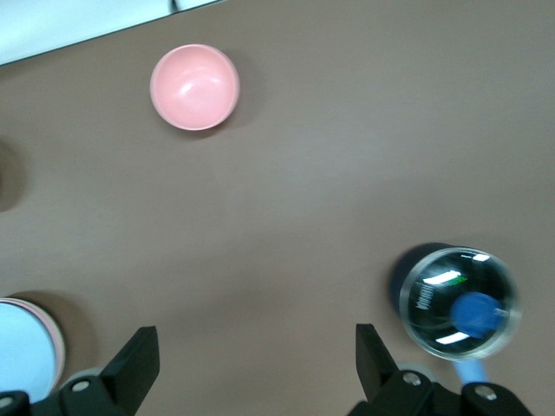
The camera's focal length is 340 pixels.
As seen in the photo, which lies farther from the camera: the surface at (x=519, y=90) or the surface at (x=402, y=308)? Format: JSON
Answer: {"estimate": "surface at (x=519, y=90)"}
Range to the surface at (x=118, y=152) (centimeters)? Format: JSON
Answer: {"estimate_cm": 59.2}
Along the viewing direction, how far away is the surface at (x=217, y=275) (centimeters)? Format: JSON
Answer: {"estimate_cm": 60.0}
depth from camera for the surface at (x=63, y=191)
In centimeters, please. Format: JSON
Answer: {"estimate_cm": 59.6}
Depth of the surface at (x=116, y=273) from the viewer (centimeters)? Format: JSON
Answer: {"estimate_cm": 59.9}
